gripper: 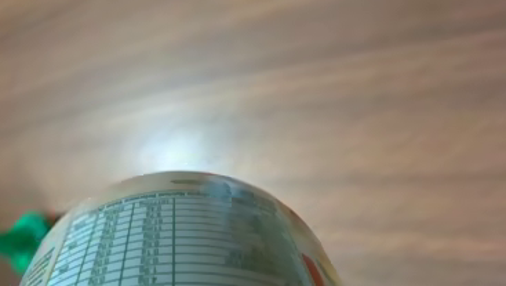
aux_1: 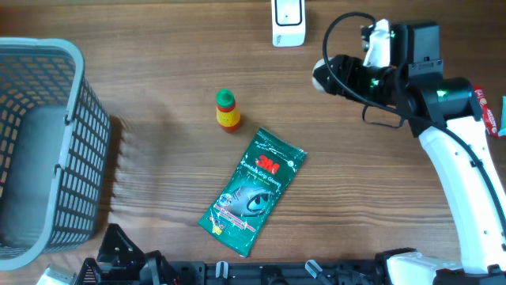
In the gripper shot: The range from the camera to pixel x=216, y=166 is 41 cm.
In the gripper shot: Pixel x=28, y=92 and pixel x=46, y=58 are 5 cm apart.
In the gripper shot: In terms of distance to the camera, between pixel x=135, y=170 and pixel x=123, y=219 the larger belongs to pixel x=135, y=170.
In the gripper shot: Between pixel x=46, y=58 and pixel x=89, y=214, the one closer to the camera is pixel x=89, y=214.
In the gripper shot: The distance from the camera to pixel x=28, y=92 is 56 cm.
